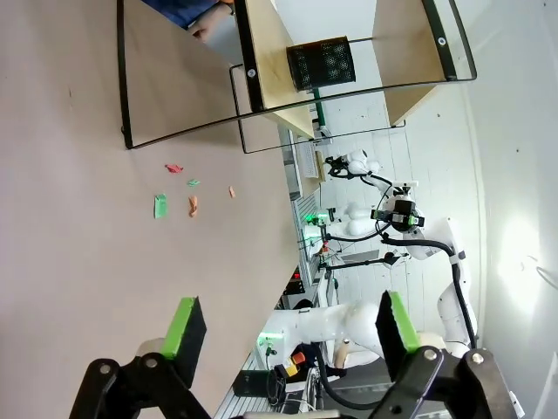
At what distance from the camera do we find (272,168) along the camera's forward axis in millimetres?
926

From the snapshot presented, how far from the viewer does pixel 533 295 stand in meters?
2.12

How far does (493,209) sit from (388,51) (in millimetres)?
3154

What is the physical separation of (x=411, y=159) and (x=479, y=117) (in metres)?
0.91

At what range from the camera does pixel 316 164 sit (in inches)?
88.28

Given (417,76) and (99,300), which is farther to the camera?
(417,76)

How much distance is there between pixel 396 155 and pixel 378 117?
18.41 inches

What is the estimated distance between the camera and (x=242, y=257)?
23.69 inches

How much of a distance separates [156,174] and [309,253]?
1806 mm

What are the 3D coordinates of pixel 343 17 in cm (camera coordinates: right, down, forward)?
(54.7, -167.1, 229.9)

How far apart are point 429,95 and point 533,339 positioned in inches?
120.75

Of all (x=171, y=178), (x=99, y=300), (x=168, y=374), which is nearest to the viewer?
(x=168, y=374)

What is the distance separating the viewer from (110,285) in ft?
0.87

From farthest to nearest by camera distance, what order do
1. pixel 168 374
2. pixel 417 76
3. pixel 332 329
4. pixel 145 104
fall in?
pixel 332 329, pixel 145 104, pixel 417 76, pixel 168 374

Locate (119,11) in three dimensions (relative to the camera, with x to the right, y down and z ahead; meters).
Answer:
(-0.195, -0.247, 0.295)

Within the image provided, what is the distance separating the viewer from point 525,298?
7.418 ft

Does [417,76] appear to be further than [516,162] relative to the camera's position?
No

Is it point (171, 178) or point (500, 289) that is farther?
point (500, 289)

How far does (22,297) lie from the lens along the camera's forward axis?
6.63 inches

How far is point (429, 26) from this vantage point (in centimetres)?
22.9

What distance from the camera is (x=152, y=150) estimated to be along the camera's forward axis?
1.193 ft

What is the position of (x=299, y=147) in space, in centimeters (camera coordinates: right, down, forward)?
(13.1, -42.6, 197.7)

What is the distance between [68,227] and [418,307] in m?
3.88
